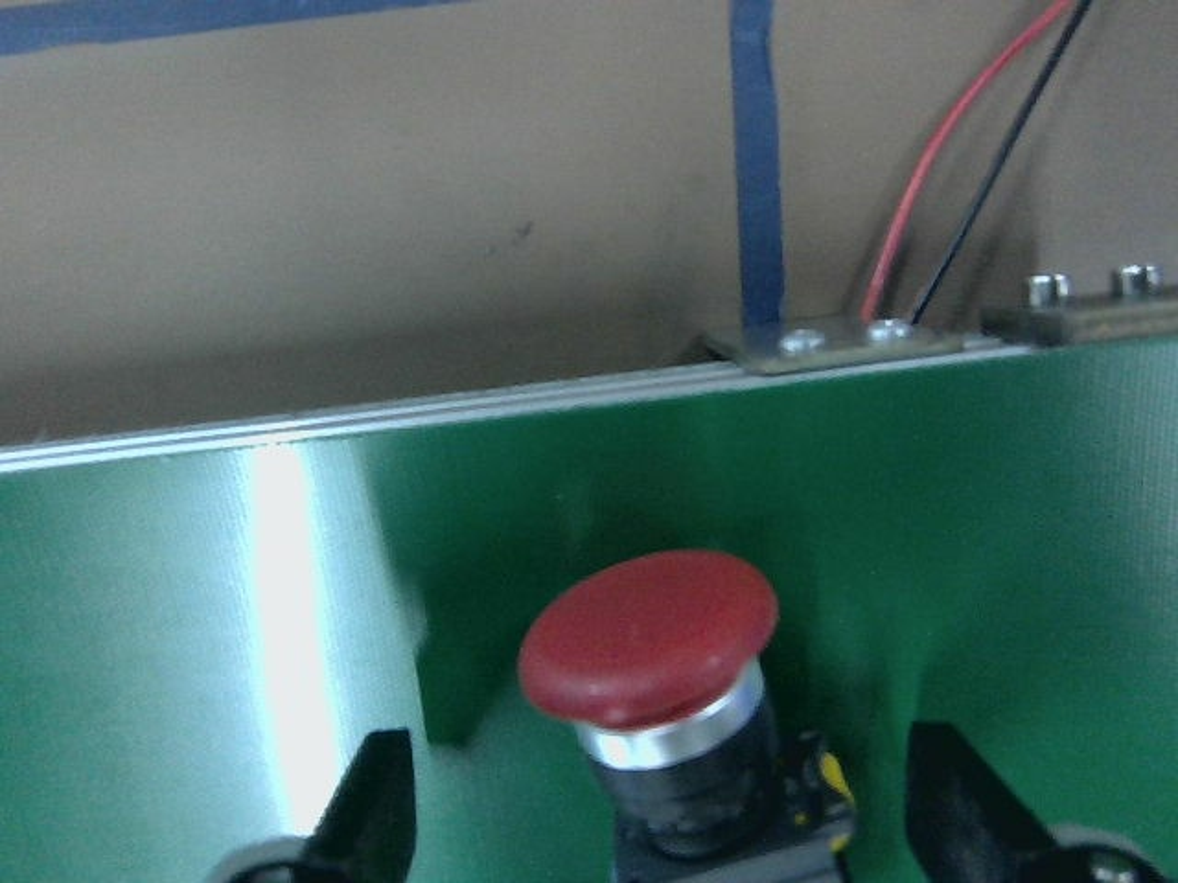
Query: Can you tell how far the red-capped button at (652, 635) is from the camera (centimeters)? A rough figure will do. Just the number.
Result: 12
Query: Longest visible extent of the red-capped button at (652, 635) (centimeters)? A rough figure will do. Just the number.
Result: 4
